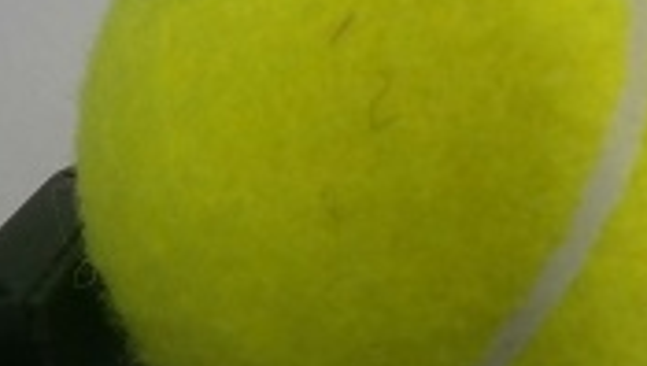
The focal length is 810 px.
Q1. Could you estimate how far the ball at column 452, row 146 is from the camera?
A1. It's 5.5 centimeters away.

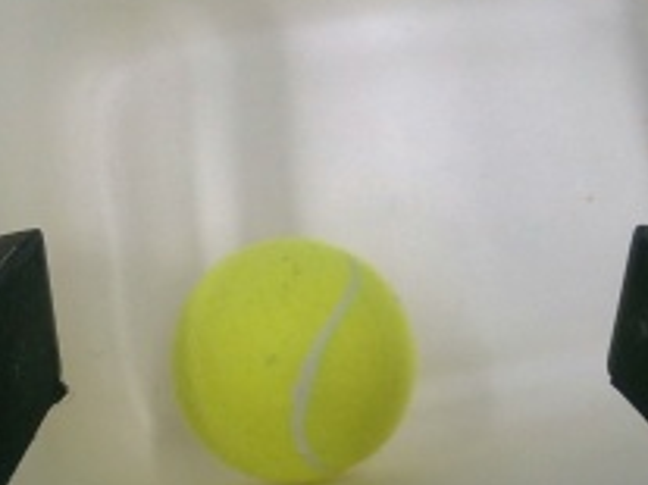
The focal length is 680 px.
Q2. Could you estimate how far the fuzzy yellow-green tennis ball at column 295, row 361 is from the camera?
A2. It's 20.3 centimeters away.

